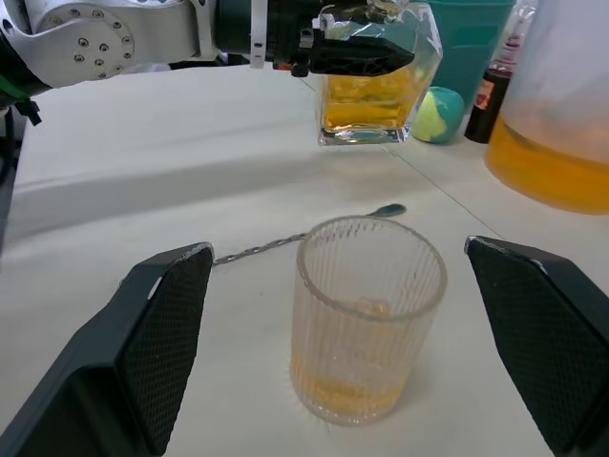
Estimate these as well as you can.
1. Does the camera see the square bottle at (375, 90) from a shorter distance than point (313, 358)?
Nope
2. Would you say point (475, 203) or point (140, 428) is farther from the camera?
Point (475, 203).
3. Is point (487, 161) or is point (176, 338) the farther one from the camera?
I'd go with point (487, 161).
